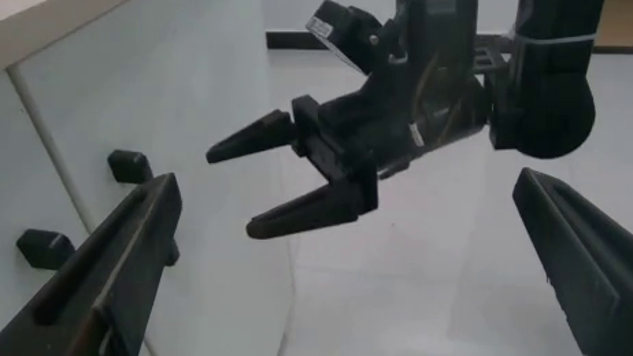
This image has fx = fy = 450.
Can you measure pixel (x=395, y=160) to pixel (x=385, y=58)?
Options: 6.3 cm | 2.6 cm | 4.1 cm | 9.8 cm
6.3 cm

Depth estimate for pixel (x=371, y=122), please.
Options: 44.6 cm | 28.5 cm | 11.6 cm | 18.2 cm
28.5 cm

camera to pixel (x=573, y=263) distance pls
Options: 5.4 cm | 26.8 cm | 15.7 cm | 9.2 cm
9.2 cm

